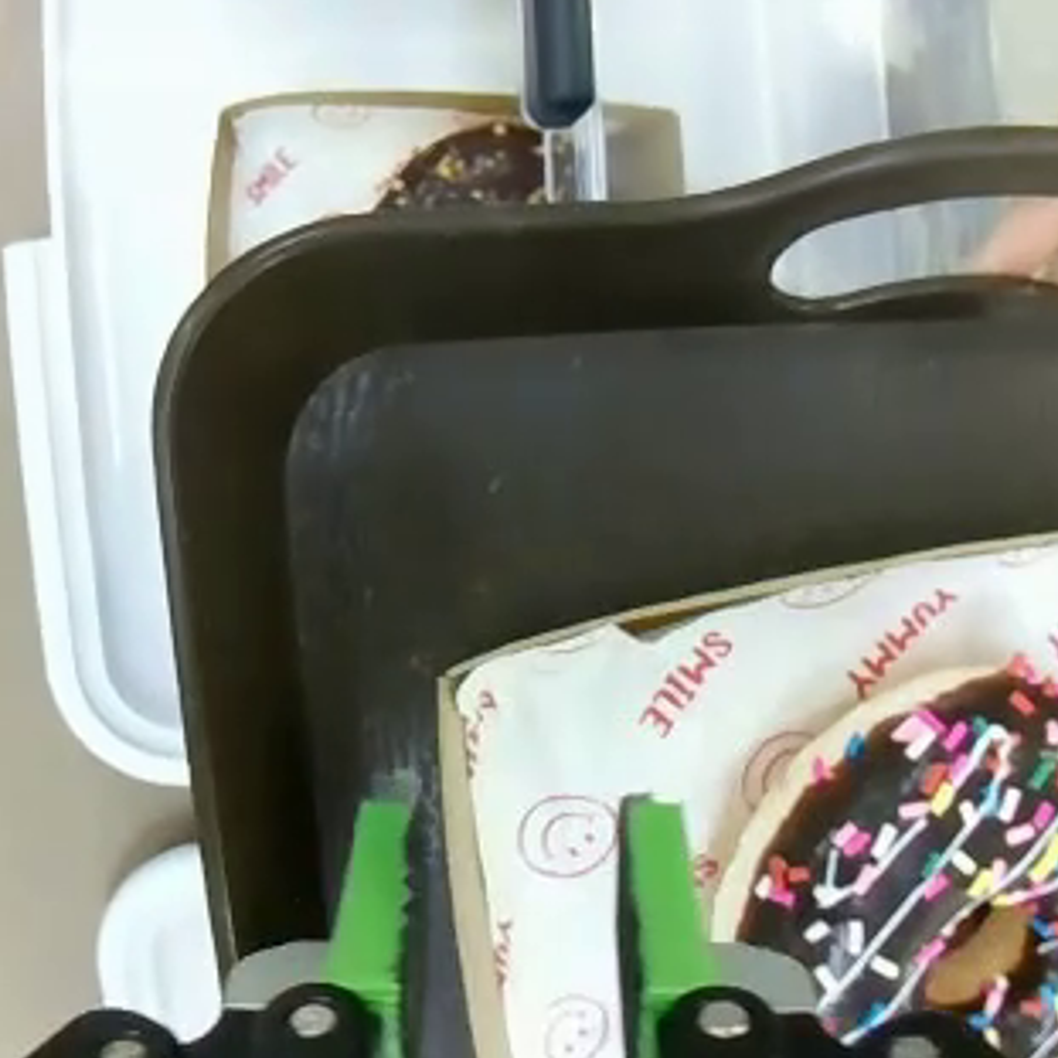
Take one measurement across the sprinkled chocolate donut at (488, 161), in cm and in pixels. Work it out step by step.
Actual size ≈ 4.3 cm
Edge pixels: (404, 167), (543, 160)
Size in pixels = √((543 - 404)² + (167 - 160)²) = 139 px
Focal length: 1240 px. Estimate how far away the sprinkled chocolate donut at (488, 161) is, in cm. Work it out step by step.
Depth = focal length × actual size / size in pixels = 1240 × 4.3 / 139 = 38.4 cm
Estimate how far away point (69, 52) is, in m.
0.359
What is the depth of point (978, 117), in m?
0.376
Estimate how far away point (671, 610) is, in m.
0.189
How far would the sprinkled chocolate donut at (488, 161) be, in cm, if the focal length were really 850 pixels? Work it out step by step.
Depth = focal length × actual size / size in pixels = 850 × 4.3 / 139 = 26.3 cm
